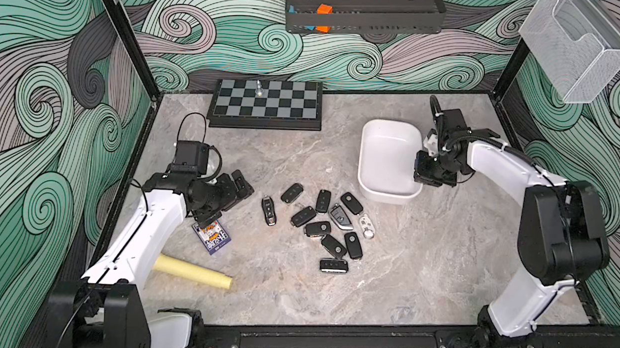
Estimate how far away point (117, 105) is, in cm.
106.3
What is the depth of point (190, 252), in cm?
88.9
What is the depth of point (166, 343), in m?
0.57
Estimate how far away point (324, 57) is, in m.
1.17
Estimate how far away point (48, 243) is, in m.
0.78
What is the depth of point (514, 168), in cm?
57.0
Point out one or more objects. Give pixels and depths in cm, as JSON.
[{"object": "orange block in tray", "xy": [322, 8], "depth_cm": 88.4}, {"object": "black chessboard", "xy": [282, 104], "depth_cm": 115.5}]
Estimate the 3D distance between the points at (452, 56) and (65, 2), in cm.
107.0
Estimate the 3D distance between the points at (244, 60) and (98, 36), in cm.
42.6
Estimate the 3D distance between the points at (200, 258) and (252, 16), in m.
0.67
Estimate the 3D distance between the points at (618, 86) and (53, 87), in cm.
124.6
